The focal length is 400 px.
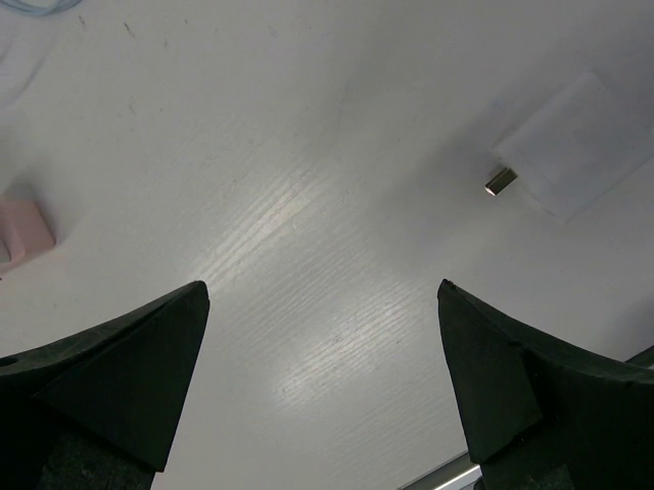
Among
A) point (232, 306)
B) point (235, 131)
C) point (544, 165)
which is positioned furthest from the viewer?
point (232, 306)

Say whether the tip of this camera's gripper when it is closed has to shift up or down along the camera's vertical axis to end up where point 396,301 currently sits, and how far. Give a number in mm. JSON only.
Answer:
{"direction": "down", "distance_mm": 20}

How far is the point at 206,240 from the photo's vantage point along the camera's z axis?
11.28 inches

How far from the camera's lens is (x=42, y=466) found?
0.07 m

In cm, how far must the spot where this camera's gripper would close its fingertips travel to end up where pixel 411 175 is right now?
12.7

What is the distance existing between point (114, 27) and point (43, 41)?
0.06 meters

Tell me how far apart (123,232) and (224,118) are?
11.9 centimetres

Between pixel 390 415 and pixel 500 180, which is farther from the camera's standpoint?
pixel 390 415

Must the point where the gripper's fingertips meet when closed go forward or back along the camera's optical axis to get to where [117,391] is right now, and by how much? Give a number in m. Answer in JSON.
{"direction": "back", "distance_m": 0.059}

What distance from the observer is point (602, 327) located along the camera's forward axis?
0.797ft

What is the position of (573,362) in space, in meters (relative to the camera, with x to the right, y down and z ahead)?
(0.046, 0.023, 0.077)

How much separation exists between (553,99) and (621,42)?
0.04 m

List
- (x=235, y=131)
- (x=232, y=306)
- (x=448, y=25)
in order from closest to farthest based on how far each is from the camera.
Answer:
1. (x=448, y=25)
2. (x=235, y=131)
3. (x=232, y=306)

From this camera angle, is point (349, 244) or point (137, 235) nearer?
point (349, 244)

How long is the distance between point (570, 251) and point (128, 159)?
30.1 centimetres

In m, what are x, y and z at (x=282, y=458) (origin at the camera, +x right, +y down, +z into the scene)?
(-0.041, 0.170, 0.313)

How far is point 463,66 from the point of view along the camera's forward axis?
22.9 cm

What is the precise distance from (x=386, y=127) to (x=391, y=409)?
0.636 ft

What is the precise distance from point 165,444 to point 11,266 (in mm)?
294

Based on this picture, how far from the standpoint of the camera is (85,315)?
325mm

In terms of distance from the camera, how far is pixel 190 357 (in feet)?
0.44

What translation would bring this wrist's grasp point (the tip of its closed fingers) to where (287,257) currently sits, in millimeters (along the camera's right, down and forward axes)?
(-27, -8, 127)

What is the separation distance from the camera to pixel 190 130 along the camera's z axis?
272mm

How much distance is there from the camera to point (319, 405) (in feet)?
0.97

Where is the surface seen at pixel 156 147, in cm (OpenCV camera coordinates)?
(-12.5, -6.7, 28.0)

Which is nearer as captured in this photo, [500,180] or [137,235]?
[500,180]

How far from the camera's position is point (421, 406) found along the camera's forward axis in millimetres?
279
